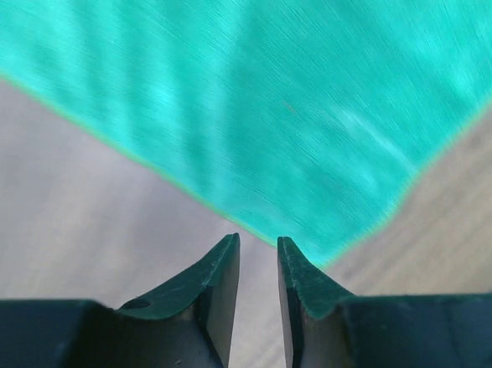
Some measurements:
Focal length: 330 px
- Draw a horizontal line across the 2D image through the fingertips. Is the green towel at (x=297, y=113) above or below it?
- Above.
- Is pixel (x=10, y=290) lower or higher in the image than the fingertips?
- Lower.
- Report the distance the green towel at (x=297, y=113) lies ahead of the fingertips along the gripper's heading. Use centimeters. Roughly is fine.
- 8 centimeters.
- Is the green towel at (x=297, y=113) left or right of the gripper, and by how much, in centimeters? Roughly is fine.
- 2 centimeters to the right.
